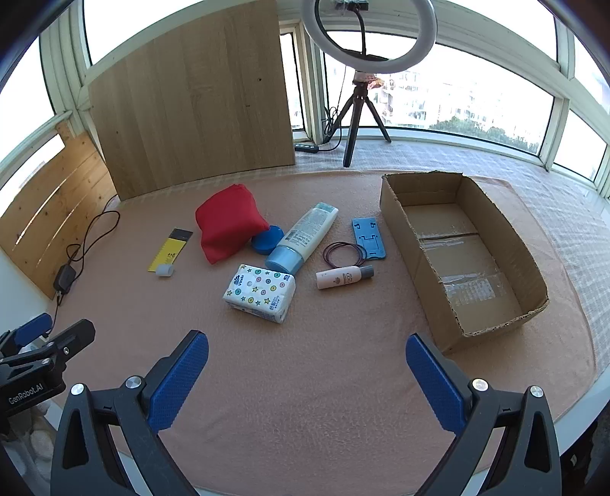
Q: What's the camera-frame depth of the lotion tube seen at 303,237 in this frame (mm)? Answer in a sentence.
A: The photo places the lotion tube seen at 303,237 at a depth of 311 mm.
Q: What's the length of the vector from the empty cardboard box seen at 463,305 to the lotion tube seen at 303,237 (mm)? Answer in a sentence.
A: Measured point to point, the empty cardboard box seen at 463,305 and the lotion tube seen at 303,237 are 229 mm apart.
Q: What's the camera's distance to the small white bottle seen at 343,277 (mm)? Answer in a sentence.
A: In camera coordinates, the small white bottle seen at 343,277 has a depth of 279 mm.
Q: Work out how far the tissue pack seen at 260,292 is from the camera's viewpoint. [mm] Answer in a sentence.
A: The camera sees the tissue pack seen at 260,292 at a depth of 264 mm.
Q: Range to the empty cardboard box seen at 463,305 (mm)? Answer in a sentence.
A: The z-distance from the camera to the empty cardboard box seen at 463,305 is 245 mm.
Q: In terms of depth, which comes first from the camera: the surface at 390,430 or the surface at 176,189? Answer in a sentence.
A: Depth-wise, of the surface at 390,430 and the surface at 176,189, the nearer is the surface at 390,430.
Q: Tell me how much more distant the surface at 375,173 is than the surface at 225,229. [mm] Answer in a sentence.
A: Seen from the camera, the surface at 375,173 lies further off than the surface at 225,229 by about 122 mm.
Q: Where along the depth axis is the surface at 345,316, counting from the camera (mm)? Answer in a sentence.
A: From the viewpoint of this photo, the surface at 345,316 is 265 mm away.
